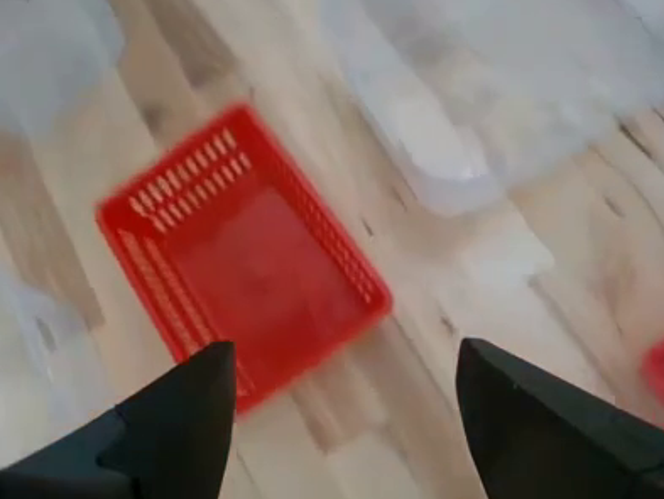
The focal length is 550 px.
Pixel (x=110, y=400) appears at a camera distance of thirty-five centimetres.
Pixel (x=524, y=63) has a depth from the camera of thirty-seven centimetres.
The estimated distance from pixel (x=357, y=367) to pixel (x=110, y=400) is sixteen centimetres.
